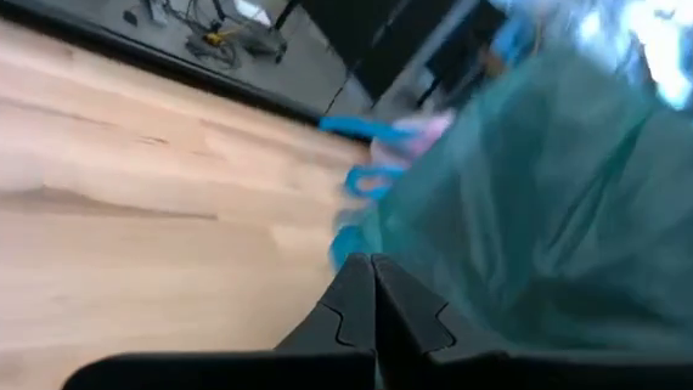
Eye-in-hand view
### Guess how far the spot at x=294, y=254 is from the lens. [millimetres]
Roughly 341 millimetres.

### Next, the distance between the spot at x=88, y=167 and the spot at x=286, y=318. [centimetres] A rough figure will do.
It comes to 17 centimetres.

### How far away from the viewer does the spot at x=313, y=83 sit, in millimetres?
It's roughly 3021 millimetres from the lens.

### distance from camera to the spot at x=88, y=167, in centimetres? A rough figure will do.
Close to 26 centimetres.

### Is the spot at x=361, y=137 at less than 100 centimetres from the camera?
Yes.

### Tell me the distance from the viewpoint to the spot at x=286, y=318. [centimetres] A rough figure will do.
Maybe 29 centimetres.

